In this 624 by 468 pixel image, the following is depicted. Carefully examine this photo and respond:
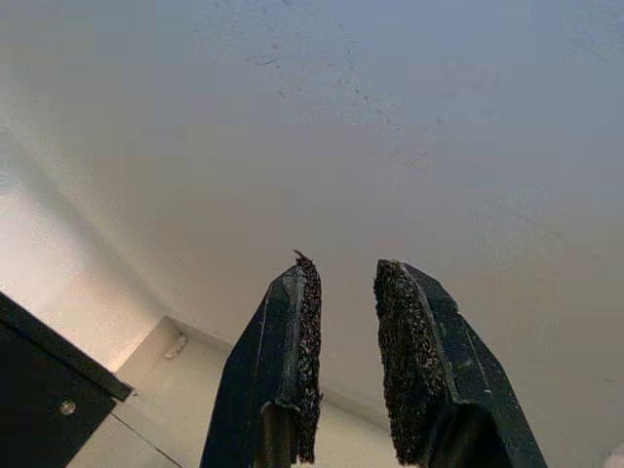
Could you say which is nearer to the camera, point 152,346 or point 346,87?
point 346,87

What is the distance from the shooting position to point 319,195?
0.338 m

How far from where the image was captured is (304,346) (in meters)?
0.077

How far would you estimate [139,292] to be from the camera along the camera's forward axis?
1.038 metres

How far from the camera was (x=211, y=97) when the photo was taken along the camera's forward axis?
0.323 m

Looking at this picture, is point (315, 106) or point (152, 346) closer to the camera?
point (315, 106)

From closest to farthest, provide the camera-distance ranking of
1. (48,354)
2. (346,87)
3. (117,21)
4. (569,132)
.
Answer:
(569,132)
(346,87)
(117,21)
(48,354)

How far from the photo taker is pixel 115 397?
3.386 ft

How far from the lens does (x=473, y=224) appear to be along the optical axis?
0.883ft

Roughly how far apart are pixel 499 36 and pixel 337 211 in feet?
0.614

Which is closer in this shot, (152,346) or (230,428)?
(230,428)

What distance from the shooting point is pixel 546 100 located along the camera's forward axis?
18.7cm

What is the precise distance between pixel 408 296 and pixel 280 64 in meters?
0.216

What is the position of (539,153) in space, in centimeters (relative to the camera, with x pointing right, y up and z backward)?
(12.0, 4.1, -20.7)

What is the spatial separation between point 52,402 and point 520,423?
3.604 feet

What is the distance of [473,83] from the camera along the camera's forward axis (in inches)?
7.87

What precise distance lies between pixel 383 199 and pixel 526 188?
0.101 metres

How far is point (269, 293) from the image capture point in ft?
0.298

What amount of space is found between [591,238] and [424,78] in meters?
0.133

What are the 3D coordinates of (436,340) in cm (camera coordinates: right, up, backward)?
(2.4, -2.1, -7.7)

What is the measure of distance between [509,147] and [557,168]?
26 millimetres

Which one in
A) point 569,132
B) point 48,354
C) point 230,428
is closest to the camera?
point 230,428

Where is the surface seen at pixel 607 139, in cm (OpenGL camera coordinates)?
(13.9, 4.3, -18.5)
